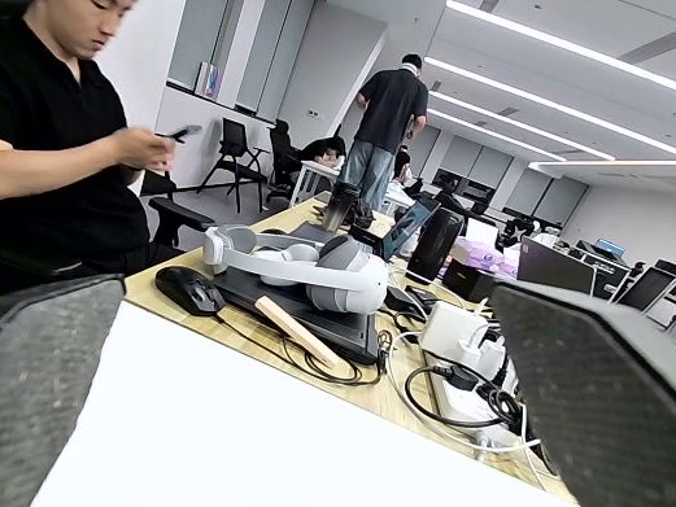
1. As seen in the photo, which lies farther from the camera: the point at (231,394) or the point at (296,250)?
The point at (296,250)
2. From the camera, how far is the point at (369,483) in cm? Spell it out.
Thirty-three centimetres
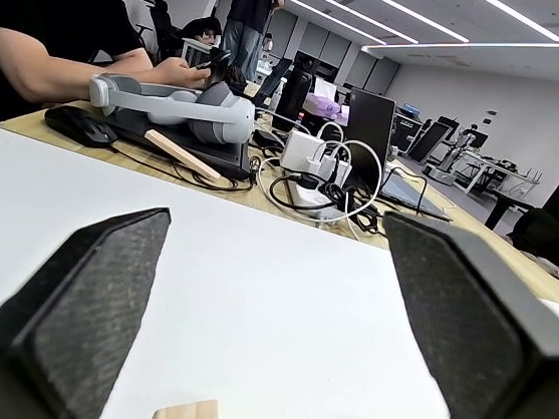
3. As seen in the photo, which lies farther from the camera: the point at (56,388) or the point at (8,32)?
The point at (8,32)
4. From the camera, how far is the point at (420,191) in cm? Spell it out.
One hundred one centimetres
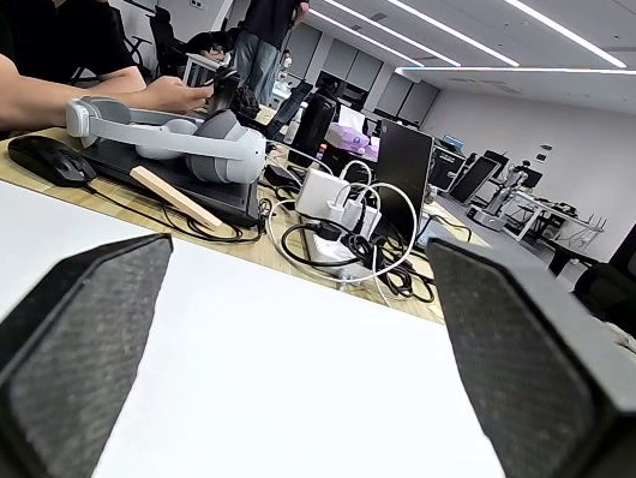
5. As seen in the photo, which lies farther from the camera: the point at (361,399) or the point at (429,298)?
The point at (429,298)
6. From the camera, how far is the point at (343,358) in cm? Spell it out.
Thirty-six centimetres
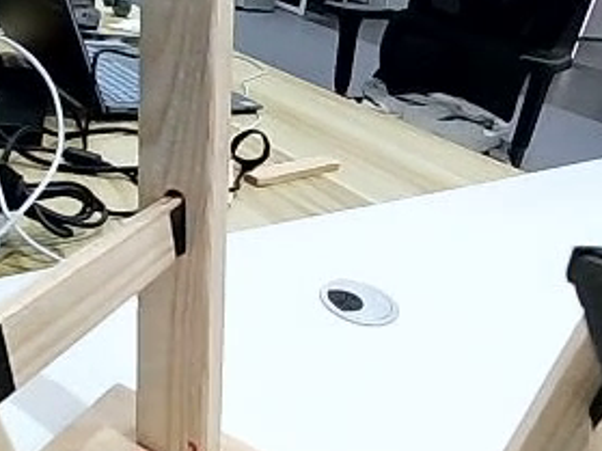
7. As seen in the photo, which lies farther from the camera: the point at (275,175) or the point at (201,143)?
The point at (275,175)
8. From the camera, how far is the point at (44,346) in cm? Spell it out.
Sixteen centimetres
